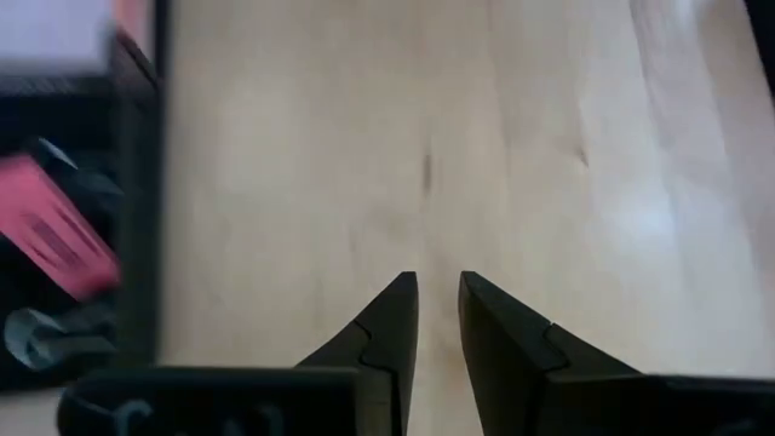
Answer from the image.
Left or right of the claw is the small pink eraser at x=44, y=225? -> left
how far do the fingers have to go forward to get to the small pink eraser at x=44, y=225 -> around 0.025m
